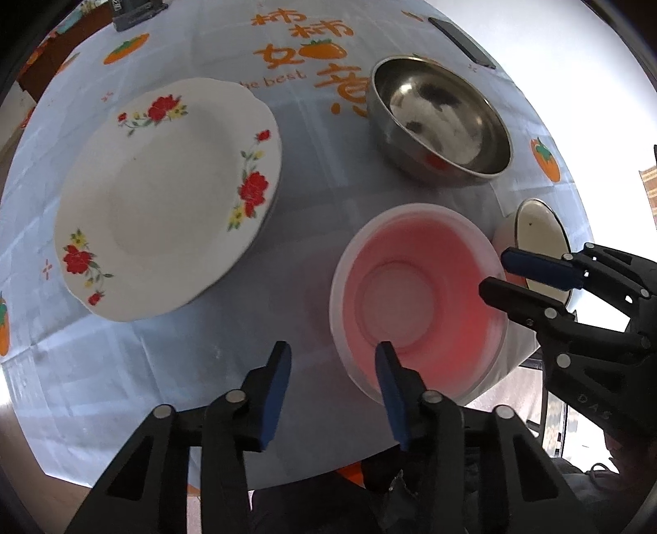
Prompt: Let me know the depth of the spot at (x=340, y=193).
(A) 0.065 m
(B) 0.107 m
(C) 0.177 m
(D) 0.293 m
Response: (C) 0.177 m

Prompt: At what distance from the camera does the spot at (x=390, y=259) appear?
(A) 0.080 m
(B) 0.171 m
Response: (B) 0.171 m

Prompt: Is the spot at (x=377, y=167) less than 0.37 m away from where the picture was taken?
(A) Yes
(B) No
Response: (A) Yes

Prompt: Give an estimate of the distance between the spot at (x=377, y=167) and the spot at (x=185, y=249).
(A) 0.297 m
(B) 0.156 m
Response: (B) 0.156 m

Prompt: what's the real distance the spot at (x=340, y=193) to the spot at (x=290, y=305)
(A) 0.052 m
(B) 0.088 m
(C) 0.150 m
(D) 0.030 m
Response: (B) 0.088 m

Prompt: Work out how far the spot at (x=146, y=194) is from the camera's viewpoint.
(A) 0.287 m
(B) 0.103 m
(C) 0.145 m
(D) 0.204 m
Response: (C) 0.145 m

Prompt: Estimate the real-world distance between the spot at (x=146, y=194) and the spot at (x=319, y=254).
(A) 0.024 m
(B) 0.078 m
(C) 0.143 m
(D) 0.043 m
Response: (C) 0.143 m

